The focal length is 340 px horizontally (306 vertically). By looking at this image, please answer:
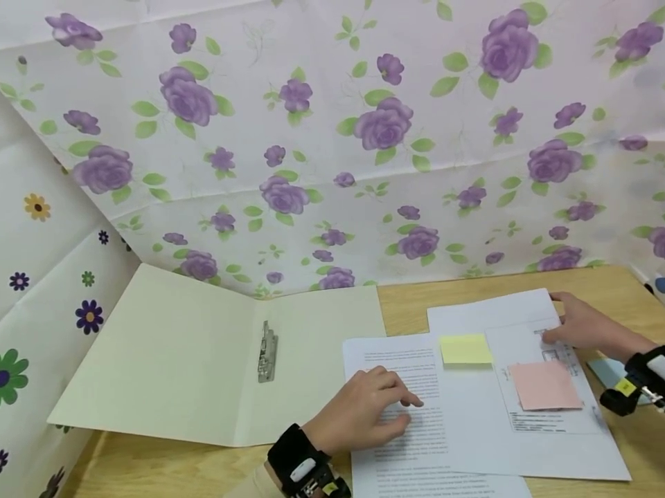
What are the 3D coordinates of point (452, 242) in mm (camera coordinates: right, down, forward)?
(232, -14, 656)

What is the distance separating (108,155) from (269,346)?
0.441 m

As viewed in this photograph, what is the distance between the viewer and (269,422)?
0.526 meters

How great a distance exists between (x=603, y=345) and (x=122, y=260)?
31.29 inches

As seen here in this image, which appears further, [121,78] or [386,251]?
[386,251]

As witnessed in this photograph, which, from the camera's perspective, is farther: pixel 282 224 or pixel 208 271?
pixel 208 271

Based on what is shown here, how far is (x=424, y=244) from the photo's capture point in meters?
0.668

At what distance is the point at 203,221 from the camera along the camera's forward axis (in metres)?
0.640

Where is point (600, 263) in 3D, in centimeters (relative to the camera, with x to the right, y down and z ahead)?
(53.7, 3.2, 67.8)

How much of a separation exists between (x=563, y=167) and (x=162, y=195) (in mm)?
684

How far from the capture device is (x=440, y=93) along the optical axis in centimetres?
47.5

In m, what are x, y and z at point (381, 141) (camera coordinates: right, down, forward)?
(0.076, -0.184, 0.526)

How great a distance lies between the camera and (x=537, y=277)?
70.5 centimetres

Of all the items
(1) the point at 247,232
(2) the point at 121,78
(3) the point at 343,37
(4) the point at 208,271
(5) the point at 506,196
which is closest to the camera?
(3) the point at 343,37

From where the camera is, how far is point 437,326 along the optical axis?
24.68 inches

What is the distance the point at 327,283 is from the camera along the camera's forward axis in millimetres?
734

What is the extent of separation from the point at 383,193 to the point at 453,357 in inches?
13.08

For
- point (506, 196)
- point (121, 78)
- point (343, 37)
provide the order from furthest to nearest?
point (506, 196) → point (121, 78) → point (343, 37)

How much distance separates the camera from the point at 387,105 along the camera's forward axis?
48.9 centimetres

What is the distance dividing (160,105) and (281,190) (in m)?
0.226

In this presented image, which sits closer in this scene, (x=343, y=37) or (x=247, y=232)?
(x=343, y=37)

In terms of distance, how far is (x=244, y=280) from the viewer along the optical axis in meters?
0.730

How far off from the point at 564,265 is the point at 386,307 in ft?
1.243
